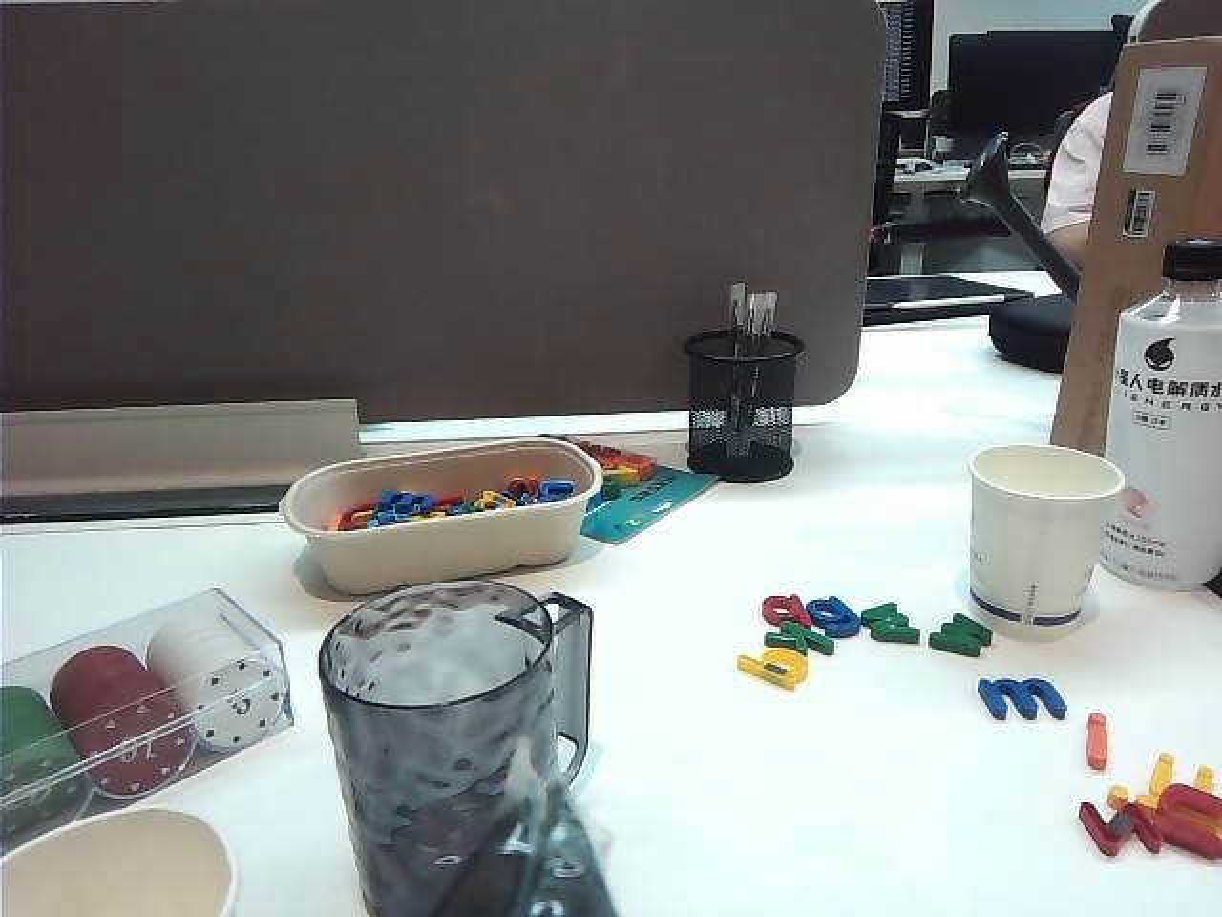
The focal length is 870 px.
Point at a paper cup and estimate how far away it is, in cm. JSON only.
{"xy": [1043, 537], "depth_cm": 42.1}
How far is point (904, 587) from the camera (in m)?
0.501
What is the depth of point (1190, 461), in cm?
46.1
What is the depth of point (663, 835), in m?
0.332
